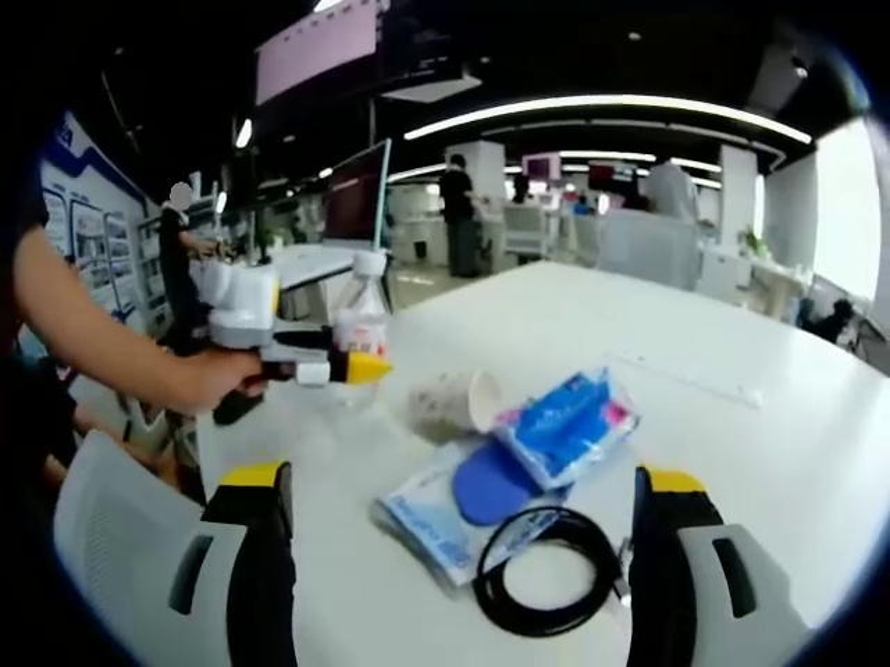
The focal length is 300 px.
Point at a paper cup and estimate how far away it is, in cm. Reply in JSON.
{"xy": [465, 402], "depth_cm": 27.1}
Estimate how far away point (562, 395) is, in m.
0.312
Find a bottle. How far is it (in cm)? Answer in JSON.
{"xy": [359, 309], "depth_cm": 27.4}
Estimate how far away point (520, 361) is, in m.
0.447
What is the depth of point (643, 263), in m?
1.033
